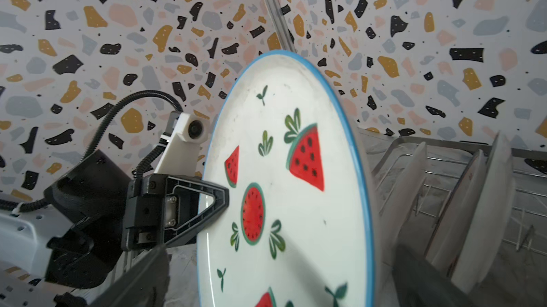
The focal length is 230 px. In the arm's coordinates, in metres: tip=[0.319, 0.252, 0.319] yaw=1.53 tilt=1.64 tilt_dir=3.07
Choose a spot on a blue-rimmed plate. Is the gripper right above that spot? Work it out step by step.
Blue-rimmed plate: pixel (288, 261)
Where the gripper would land: (302, 303)
Gap right in the picture ≈ -0.006 m
Gap up in the picture ≈ 0.022 m
Picture right, in the arm's axes = (cos(yaw), sin(yaw)) = (cos(1.53), sin(1.53)) = (0.041, 0.999)
Picture up, in the arm's axes = (-sin(yaw), cos(yaw)) = (-0.999, 0.041)
Move = gap right × picture right + gap up × picture up = -0.006 × (0.041, 0.999) + 0.022 × (-0.999, 0.041) = (-0.022, -0.005) m
New position = tip + move = (0.319, 0.252) + (-0.022, -0.005) = (0.297, 0.247) m
Distance to move = √((-0.022)² + (-0.005)²) = 0.023 m
Lined up (within 0.02 m)? 0.023 ≥ 0.02, so no
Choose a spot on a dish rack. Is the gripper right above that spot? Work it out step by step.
Dish rack: pixel (511, 293)
Where the gripper would land: (302, 303)
Gap right in the picture ≈ 0.198 m
Gap up in the picture ≈ 0.115 m
Picture right, in the arm's axes = (cos(yaw), sin(yaw)) = (cos(1.53), sin(1.53)) = (0.041, 0.999)
Picture up, in the arm's axes = (-sin(yaw), cos(yaw)) = (-0.999, 0.041)
Move = gap right × picture right + gap up × picture up = 0.198 × (0.041, 0.999) + 0.115 × (-0.999, 0.041) = (-0.107, 0.203) m
New position = tip + move = (0.319, 0.252) + (-0.107, 0.203) = (0.212, 0.455) m
Distance to move = √((-0.107)² + 0.203²) = 0.229 m
Lined up (within 0.02 m)? 0.229 ≥ 0.02, so no
